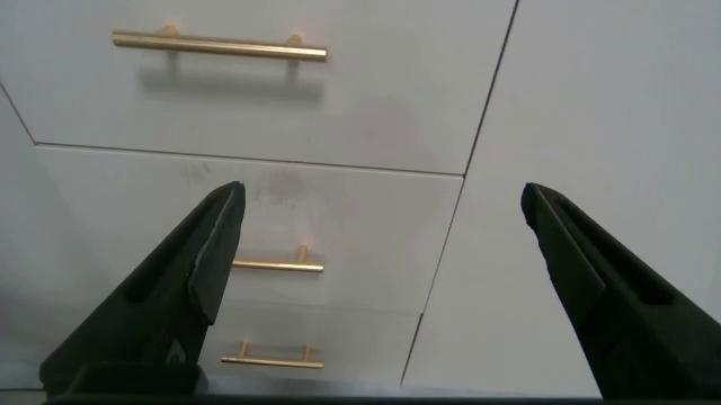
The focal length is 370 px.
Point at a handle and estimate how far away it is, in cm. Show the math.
Position in the image: (163, 39)
Endpoints: (112, 34), (327, 50)
Span in pixels = √((327 - 112)² + (50 - 34)²) = 216 px
Real span ≈ 13.9 cm
Depth = focal length · real span / span in pixels = 370 · 13.9 / 216 = 23.8 cm
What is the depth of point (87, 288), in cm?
45.9
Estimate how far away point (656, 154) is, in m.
0.330
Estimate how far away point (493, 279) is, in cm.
45.6
